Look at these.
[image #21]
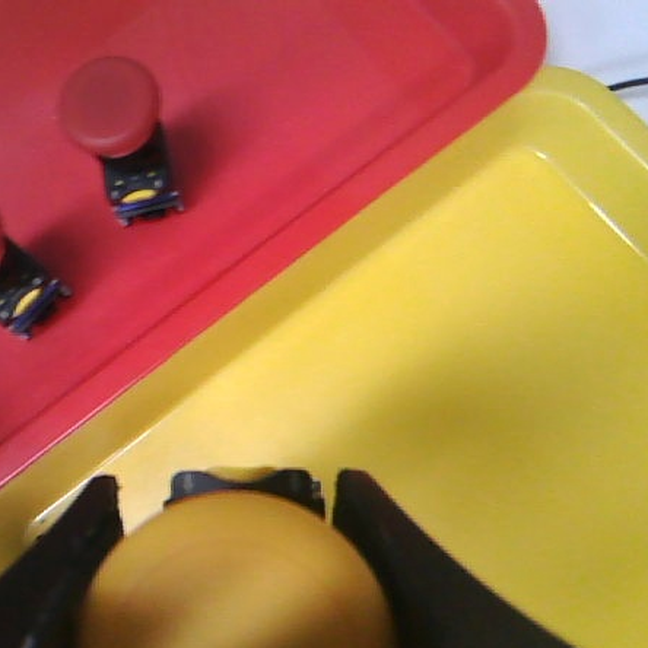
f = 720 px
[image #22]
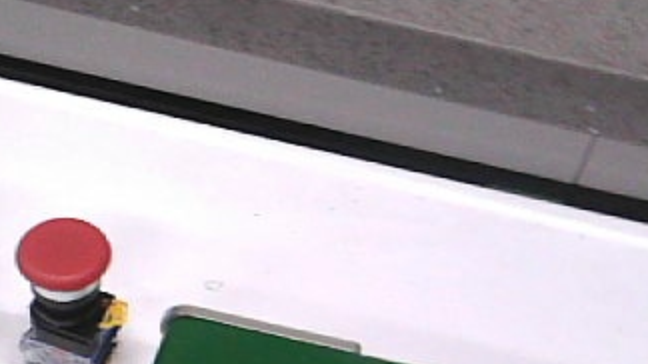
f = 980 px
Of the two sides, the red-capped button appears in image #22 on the left.
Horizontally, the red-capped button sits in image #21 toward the left.
